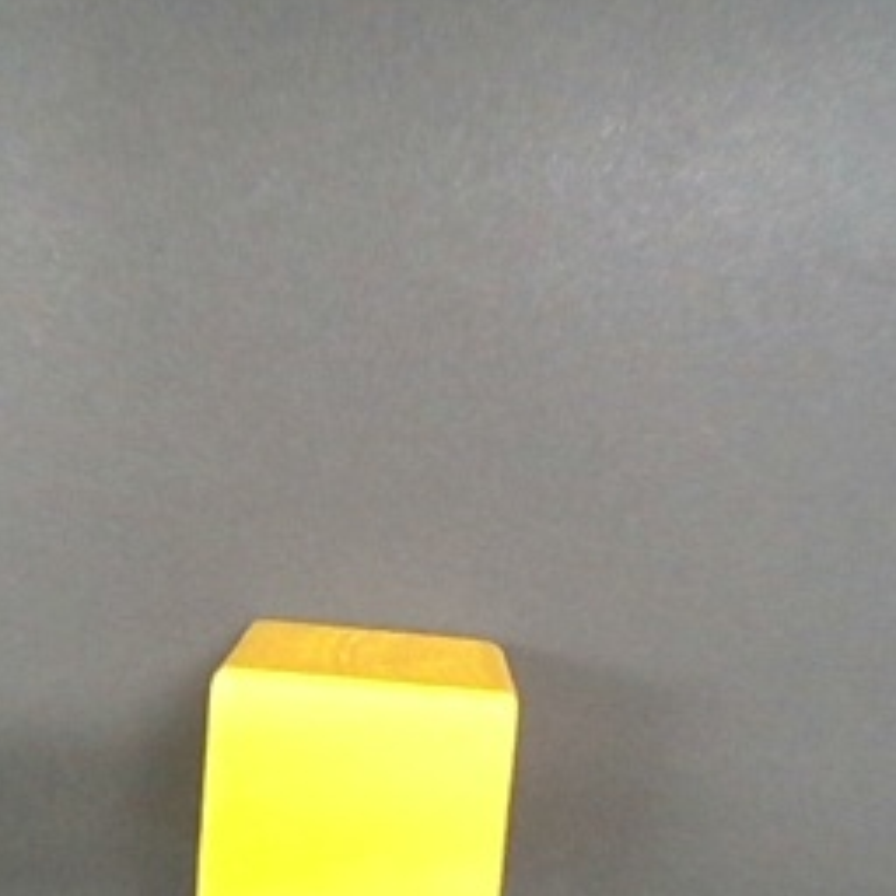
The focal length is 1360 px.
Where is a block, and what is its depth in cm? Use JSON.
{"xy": [362, 806], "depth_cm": 21.6}
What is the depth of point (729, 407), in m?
0.26
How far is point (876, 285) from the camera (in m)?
0.26
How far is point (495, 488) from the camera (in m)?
0.26
